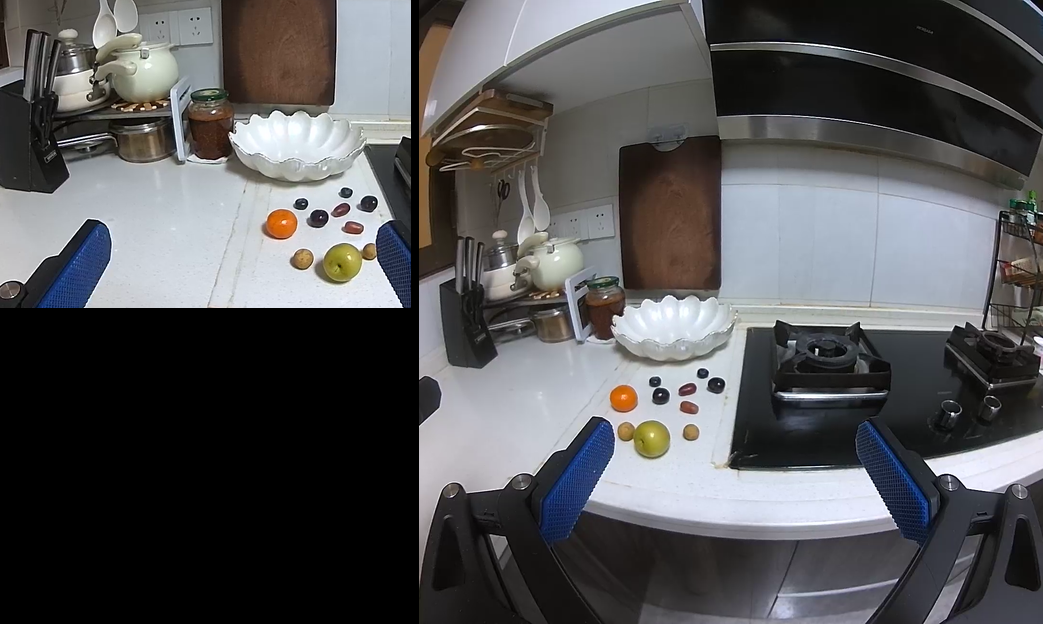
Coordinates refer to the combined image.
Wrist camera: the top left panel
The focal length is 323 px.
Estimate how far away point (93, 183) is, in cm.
62.1
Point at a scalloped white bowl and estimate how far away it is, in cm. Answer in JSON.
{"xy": [298, 141], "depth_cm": 75.7}
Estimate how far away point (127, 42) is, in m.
0.632
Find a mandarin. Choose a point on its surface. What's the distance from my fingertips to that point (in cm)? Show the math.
Where the fingertips would meet: at (242, 213), depth ~ 13.1 cm
Mandarin: at (281, 223), depth ~ 44.1 cm
Forward = object depth - fingertip depth = 44.1 - 13.1 = 31.0 cm
Right of the fingertips ~ 5.4 cm
Down from the fingertips ~ 9.8 cm
Total distance = sqrt(forward**2 + right**2 + down**2) = sqrt(31.0**2 + 5.4**2 + 9.8**2) = 33.0 cm
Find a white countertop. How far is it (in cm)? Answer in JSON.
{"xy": [142, 236], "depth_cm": 46.1}
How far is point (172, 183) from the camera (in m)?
0.616
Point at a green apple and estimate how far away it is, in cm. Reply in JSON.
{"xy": [343, 263], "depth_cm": 34.4}
